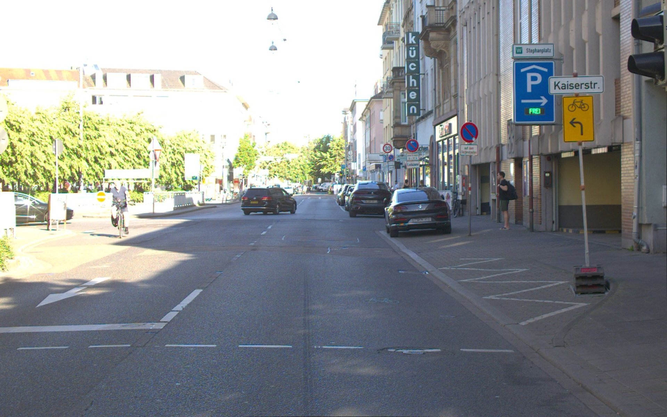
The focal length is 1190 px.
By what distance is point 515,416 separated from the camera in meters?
8.15

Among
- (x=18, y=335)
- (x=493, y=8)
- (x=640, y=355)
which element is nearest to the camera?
(x=640, y=355)

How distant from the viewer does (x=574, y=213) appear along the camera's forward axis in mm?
33602

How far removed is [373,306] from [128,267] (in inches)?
336

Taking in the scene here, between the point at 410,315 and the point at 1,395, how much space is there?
21.9 ft

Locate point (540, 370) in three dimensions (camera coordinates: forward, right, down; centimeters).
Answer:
(1021, 180, 142)

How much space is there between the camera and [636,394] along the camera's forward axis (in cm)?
893

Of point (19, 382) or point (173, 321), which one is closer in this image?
point (19, 382)

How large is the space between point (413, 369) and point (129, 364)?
7.99 feet

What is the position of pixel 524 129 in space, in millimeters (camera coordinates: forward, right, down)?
(36360, 5888, -2277)

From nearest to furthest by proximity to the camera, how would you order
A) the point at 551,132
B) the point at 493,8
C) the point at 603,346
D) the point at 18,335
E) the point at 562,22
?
the point at 603,346, the point at 18,335, the point at 562,22, the point at 551,132, the point at 493,8

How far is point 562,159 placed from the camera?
3337 centimetres

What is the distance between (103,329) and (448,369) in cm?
423

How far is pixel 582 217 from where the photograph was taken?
1324 inches

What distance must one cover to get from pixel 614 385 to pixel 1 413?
468 centimetres

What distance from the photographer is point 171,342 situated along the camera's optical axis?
11527 mm

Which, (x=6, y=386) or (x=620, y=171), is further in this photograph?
(x=620, y=171)

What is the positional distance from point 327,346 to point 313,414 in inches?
132

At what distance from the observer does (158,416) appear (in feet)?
26.2

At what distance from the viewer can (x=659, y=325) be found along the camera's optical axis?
40.4ft

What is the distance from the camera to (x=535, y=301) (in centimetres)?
1570

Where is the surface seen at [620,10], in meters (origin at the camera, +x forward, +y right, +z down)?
(25.43, 6.19, -4.11)

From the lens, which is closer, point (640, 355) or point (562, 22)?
point (640, 355)
